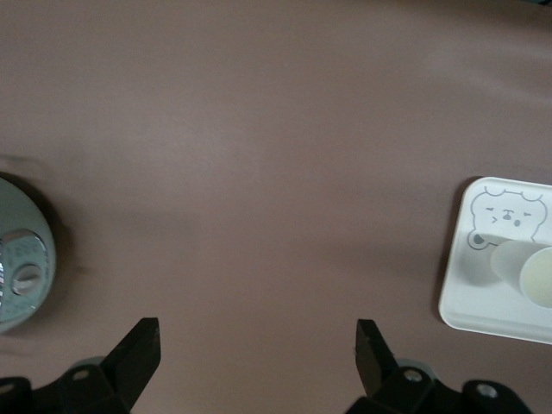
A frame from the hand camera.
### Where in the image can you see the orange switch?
not visible

